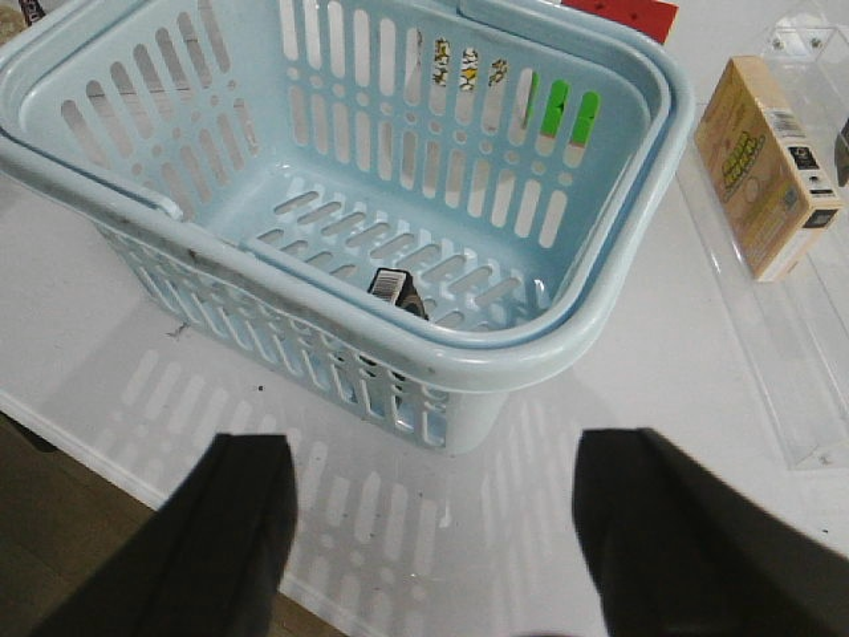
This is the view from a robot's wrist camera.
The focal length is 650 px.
Input: Measuring x from the photo's centre, increasing to the right, is the tan box seen at x=776, y=193's horizontal error positive or negative?
Output: positive
Input: For a grab at the centre of this view, which way should the robot correct to get the tan box seen at x=776, y=193, left or right?
Output: right
